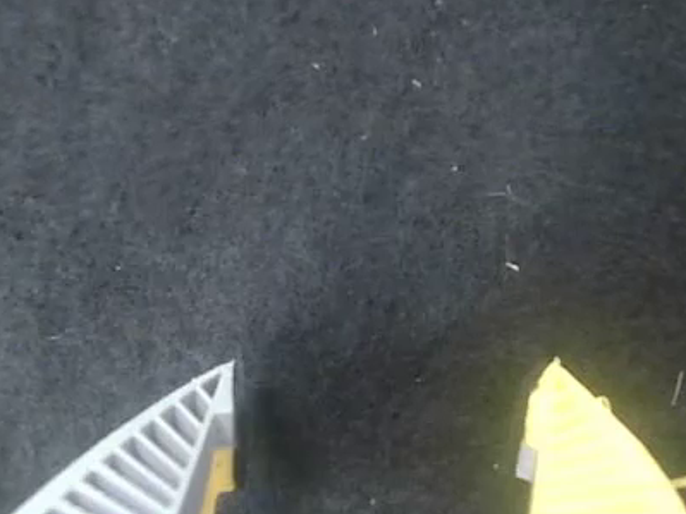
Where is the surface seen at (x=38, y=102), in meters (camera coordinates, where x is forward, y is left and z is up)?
(0.123, 0.048, 0.024)

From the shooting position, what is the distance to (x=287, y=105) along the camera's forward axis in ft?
0.406

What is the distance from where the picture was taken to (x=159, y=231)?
12.4 centimetres

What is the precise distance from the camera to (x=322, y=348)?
0.125 meters

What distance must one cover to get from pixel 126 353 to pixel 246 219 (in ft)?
0.096

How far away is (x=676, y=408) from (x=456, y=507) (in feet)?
0.127

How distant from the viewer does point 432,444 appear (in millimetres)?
126

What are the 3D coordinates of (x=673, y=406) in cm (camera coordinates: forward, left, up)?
(12.7, -5.3, -2.4)

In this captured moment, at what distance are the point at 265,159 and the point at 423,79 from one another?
0.028 meters

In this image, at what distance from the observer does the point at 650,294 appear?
0.414 ft

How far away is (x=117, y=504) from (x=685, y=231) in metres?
0.094

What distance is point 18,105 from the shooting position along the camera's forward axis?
0.404 ft

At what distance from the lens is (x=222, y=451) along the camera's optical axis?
0.345ft

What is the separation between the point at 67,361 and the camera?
0.125 meters

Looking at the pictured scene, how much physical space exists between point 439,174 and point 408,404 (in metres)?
0.037

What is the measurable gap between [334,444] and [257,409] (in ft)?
0.045

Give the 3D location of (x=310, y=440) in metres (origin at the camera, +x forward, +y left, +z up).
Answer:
(0.126, 0.005, -0.030)

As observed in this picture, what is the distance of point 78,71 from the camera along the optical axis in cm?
12.3
